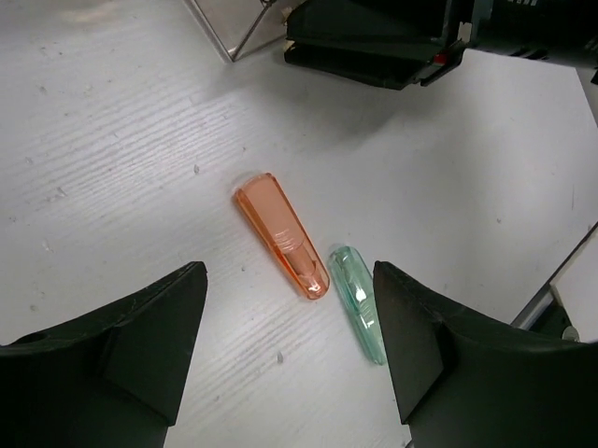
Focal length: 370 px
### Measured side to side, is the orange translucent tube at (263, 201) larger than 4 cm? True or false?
false

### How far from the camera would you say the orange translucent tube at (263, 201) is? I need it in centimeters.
About 21.6 cm.

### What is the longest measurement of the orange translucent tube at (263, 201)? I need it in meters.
I'd put the orange translucent tube at (263, 201) at 0.085 m.

